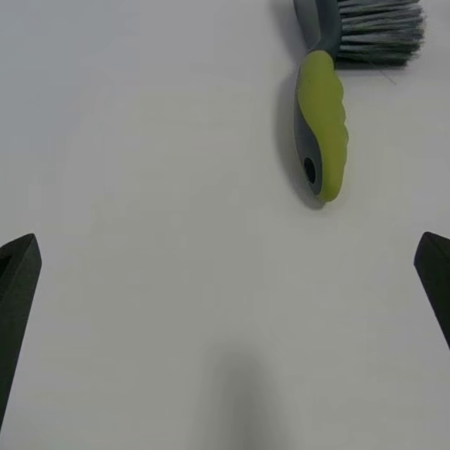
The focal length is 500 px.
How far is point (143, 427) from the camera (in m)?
0.187
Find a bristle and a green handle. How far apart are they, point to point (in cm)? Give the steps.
Bristle: at (380, 8), depth ≈ 35.0 cm
Green handle: at (322, 132), depth ≈ 26.5 cm
Difference across the image ≈ 12.8 cm
Depth difference = 35.0 − 26.5 = 8.5 cm
Straight-line distance = √(difference across the image² + depth difference²) = √(12.8² + 8.5²) = 15.4 cm
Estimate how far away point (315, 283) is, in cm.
23.2
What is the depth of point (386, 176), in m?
0.283
